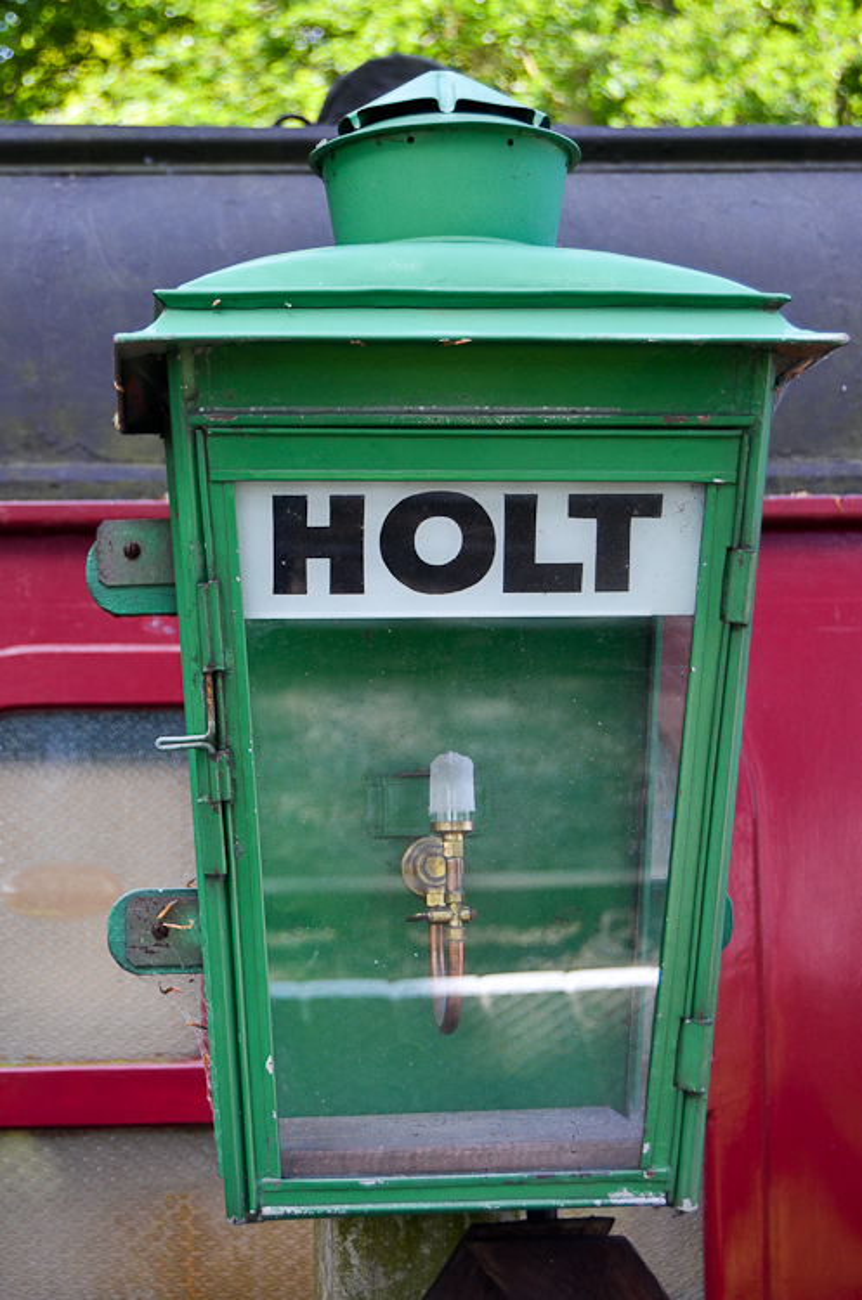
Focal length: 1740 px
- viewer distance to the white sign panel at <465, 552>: 115.4 cm
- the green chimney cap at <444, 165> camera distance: 120.9 cm
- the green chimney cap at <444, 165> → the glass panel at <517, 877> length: 52.0 cm
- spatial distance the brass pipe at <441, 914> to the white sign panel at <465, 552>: 28.8 cm
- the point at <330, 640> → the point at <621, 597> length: 21.7 cm
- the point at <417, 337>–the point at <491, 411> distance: 7.3 cm
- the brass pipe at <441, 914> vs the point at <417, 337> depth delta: 18.8 cm
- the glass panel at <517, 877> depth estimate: 130.5 cm
